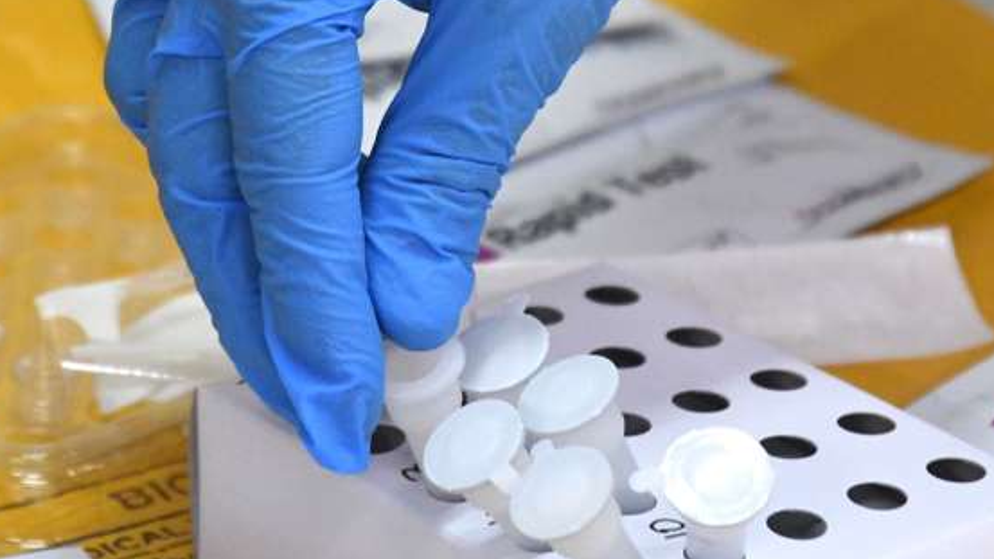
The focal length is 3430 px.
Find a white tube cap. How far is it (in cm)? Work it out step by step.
Location: (718, 477)
Endpoints: (662, 470), (772, 482)
Apparent span = √((772 - 662)² + (482 - 470)²) = 111 px
Actual span ≈ 1.8 cm
Distance from the camera = focal length · actual span / apparent span = 3430 · 1.8 / 111 = 55.6 cm
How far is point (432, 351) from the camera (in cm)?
58.8
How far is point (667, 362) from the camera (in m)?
0.626
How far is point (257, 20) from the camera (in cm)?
58.2
